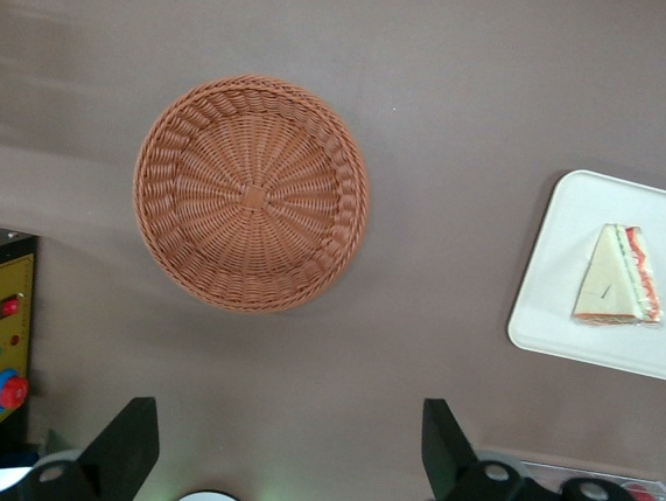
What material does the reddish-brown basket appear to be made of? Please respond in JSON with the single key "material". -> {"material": "wicker"}
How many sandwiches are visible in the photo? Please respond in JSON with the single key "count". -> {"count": 1}
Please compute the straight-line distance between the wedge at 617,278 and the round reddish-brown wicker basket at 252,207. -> Roughly 19.4 inches in a straight line.
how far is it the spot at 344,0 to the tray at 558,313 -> I'd say 20.6 inches.
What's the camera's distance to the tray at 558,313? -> 26.1 inches from the camera.
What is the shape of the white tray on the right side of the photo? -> Rectangular with rounded corners
